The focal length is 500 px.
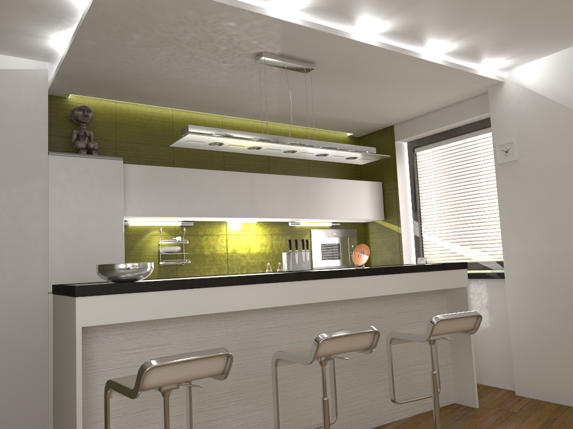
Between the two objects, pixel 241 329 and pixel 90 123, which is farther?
pixel 90 123

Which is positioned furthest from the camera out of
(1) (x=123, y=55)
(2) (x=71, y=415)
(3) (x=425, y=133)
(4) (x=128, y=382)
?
(3) (x=425, y=133)

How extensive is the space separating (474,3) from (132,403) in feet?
10.2

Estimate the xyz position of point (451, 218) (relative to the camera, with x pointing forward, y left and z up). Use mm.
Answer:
(5095, -1698, -37)

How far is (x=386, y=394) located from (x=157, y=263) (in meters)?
2.23

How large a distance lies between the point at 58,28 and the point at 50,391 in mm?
2437

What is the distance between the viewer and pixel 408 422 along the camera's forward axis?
142 inches

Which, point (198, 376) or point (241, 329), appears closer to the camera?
point (198, 376)

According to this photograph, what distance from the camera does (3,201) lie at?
3.40m

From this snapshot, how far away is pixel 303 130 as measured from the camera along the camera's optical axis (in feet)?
18.1

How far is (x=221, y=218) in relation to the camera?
14.9ft

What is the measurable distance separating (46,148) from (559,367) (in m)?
4.22

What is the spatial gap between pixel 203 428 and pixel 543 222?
3.03 meters

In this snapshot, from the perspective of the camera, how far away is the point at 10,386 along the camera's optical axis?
3.30m

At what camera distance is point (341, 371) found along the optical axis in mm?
3419

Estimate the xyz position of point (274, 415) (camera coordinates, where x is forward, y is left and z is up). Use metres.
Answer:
(2.61, 0.06, -1.06)

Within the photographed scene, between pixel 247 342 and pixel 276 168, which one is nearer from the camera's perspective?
pixel 247 342

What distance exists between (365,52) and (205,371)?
2515 mm

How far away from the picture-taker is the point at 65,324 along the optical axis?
2.55 m

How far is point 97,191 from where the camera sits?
148 inches

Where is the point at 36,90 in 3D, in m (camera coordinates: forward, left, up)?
(3.60, 1.81, 0.90)

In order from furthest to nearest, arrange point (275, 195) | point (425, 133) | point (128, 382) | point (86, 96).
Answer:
1. point (425, 133)
2. point (275, 195)
3. point (86, 96)
4. point (128, 382)

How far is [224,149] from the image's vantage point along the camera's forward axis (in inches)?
133
